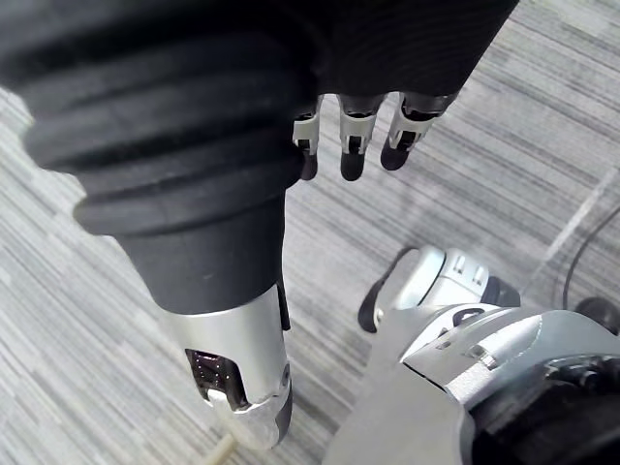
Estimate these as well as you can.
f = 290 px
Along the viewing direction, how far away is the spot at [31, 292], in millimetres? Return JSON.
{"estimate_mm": 942}
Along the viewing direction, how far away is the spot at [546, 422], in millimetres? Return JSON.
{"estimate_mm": 103}
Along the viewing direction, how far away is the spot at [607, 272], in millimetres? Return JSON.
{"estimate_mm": 480}
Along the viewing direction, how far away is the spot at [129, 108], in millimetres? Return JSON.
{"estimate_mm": 42}
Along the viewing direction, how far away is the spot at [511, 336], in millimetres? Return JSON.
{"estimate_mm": 126}
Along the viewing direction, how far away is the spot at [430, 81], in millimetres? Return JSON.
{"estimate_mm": 76}
